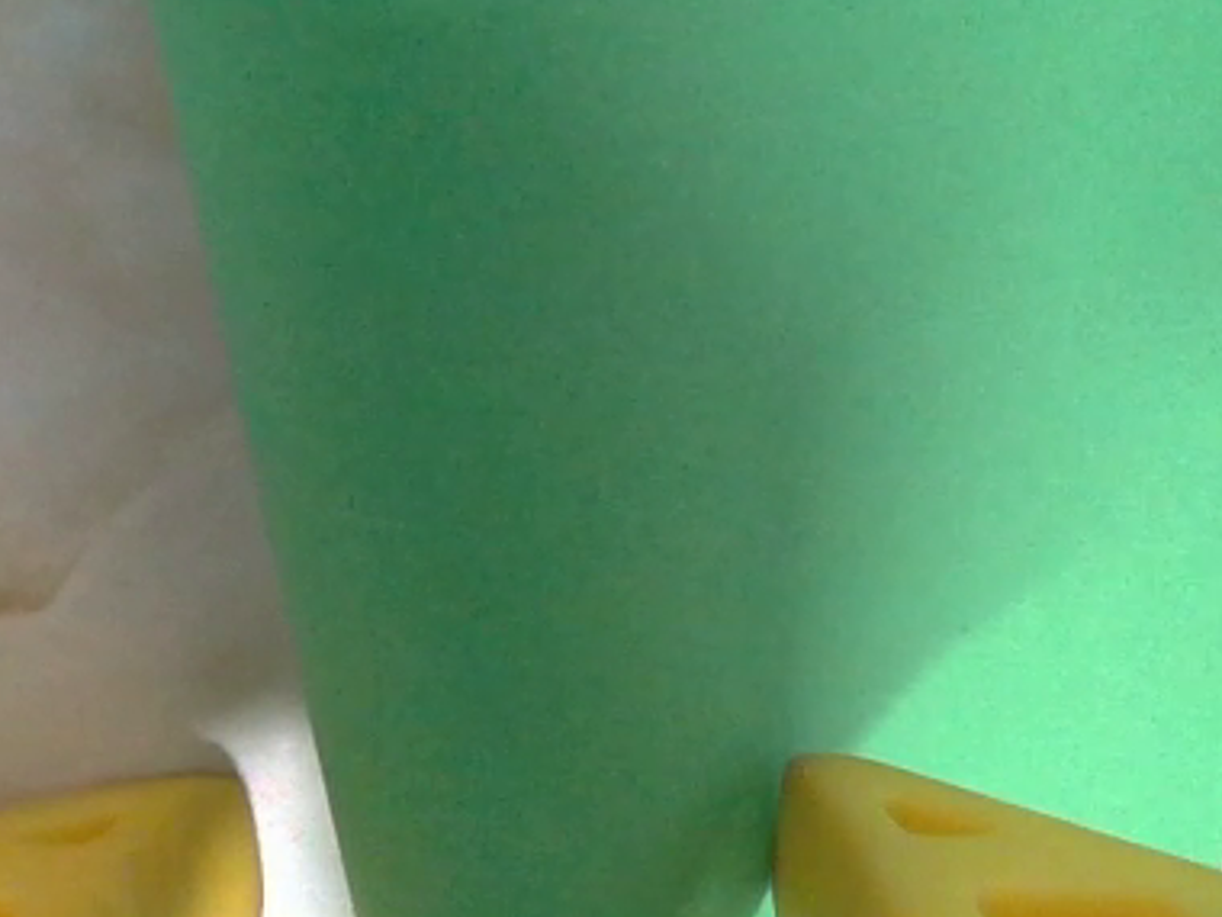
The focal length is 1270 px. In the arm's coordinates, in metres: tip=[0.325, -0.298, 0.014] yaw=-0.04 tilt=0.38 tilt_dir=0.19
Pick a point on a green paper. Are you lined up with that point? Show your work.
Green paper: at (760, 20)
Spot straight below the gripper: (497, 812)
Gap right in the picture: about 0.018 m
Gap up in the picture: about 0.057 m
Picture right, in the arm's axes = (cos(yaw), sin(yaw)) = (cos(-0.04), sin(-0.04)) = (0.999, -0.040)
Picture up, in the arm's axes = (-sin(yaw), cos(yaw)) = (0.040, 0.999)
Move = gap right * picture right + gap up * picture up = 0.018 * (0.999, -0.040) + 0.057 * (0.040, 0.999) = (0.020, 0.056) m
Goal = tip + move = (0.325, -0.298) + (0.020, 0.056) = (0.345, -0.242) m
Length of the move = sqrt(0.020^2 + 0.056^2) = 0.059 m
Lined up (within 0.02 m)? 0.059 >= 0.02, so no
